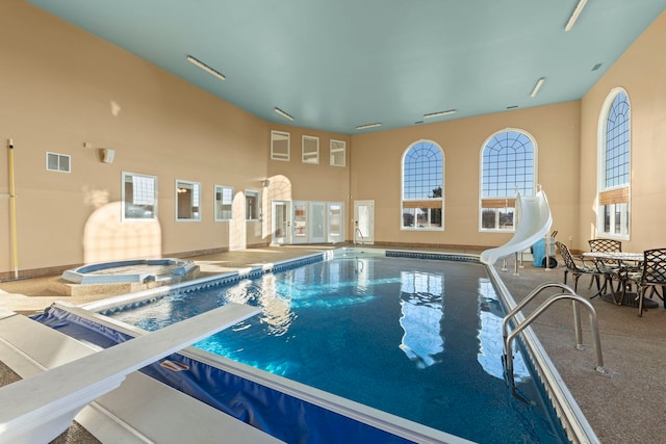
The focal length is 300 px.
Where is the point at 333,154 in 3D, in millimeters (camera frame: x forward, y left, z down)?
(12203, -21, -2783)

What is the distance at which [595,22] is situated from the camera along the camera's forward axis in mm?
5223

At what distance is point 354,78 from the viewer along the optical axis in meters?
7.35

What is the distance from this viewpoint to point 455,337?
3.25 meters

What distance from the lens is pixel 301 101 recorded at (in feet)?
28.8

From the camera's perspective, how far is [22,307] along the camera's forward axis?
3.44 metres

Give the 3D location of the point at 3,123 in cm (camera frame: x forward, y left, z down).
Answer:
(471, 523, -157)

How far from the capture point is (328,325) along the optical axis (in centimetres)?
357

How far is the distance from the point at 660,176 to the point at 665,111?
110cm

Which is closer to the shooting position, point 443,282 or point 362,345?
point 362,345

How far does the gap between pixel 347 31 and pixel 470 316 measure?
526cm

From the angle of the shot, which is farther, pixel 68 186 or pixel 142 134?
pixel 142 134

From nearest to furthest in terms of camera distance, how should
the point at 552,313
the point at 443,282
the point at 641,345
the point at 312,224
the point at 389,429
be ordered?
the point at 389,429
the point at 641,345
the point at 552,313
the point at 443,282
the point at 312,224

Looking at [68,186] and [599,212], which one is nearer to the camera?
[68,186]

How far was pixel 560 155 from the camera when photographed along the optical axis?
9.09 metres

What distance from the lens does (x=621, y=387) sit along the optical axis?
1.94 m

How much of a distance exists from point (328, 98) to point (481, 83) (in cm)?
404

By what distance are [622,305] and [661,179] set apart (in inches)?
124

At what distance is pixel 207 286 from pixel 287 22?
189 inches

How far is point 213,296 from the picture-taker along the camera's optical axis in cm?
461

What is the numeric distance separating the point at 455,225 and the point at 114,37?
1051 centimetres

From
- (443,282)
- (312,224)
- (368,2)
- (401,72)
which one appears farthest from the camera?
(312,224)

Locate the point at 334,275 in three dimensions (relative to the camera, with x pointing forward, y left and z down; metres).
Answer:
(6.59, -0.03, 1.18)
